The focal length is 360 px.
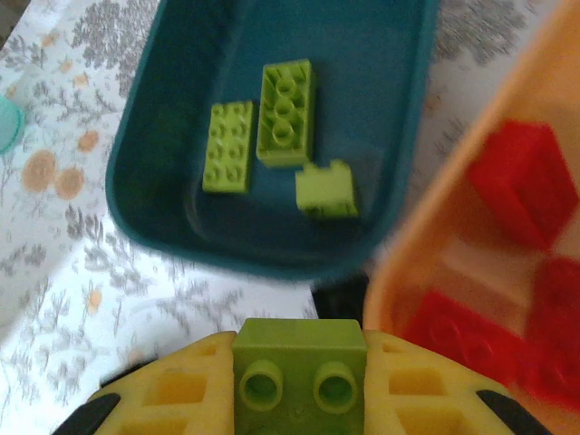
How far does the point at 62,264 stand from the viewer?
0.279 m

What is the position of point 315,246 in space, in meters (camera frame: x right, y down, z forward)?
(0.014, 0.018, 0.219)

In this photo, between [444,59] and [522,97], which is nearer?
[522,97]

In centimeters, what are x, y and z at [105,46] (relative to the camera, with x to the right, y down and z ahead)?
(-17.3, -15.8, 32.3)

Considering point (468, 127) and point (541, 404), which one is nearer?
point (541, 404)

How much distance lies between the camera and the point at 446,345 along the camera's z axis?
169mm

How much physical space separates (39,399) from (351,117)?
0.985 feet

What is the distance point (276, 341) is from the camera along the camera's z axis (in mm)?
72

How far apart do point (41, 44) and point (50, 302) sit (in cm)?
25.9

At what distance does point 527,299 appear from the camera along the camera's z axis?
179mm

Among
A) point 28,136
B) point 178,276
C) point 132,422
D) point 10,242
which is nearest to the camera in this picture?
point 132,422

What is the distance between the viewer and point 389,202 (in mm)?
150

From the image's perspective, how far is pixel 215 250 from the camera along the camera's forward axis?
0.230 metres

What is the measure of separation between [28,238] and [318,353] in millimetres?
321

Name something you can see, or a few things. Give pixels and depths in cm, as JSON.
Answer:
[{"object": "lime green brick", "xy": [299, 353], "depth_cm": 7.0}, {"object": "dark teal tub", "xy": [172, 217], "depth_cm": 23.4}]

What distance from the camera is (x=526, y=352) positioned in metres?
0.158

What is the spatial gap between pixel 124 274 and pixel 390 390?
0.790 feet

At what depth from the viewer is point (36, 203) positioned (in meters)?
0.303
